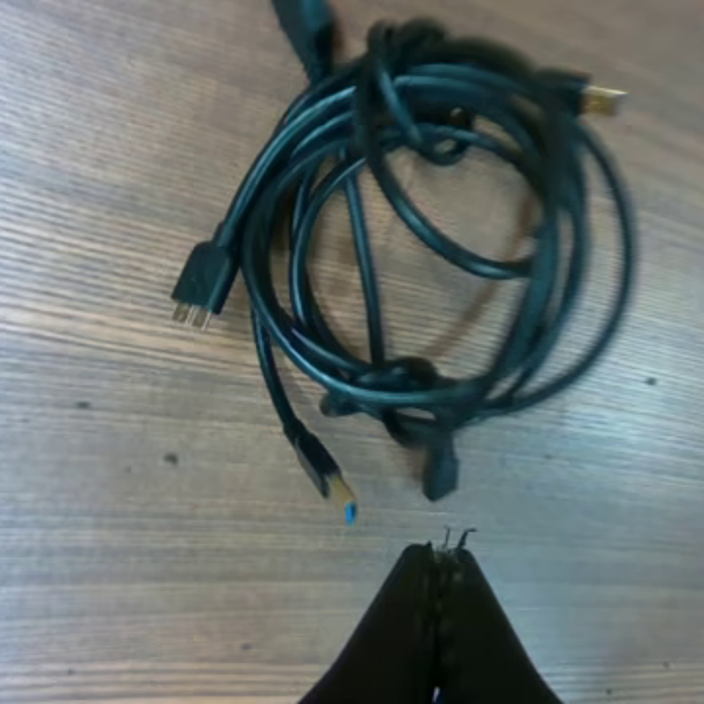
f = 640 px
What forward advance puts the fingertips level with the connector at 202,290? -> 11.4 centimetres
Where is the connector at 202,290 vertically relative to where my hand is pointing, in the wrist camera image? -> 0.3 centimetres up
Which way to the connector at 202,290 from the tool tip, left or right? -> left
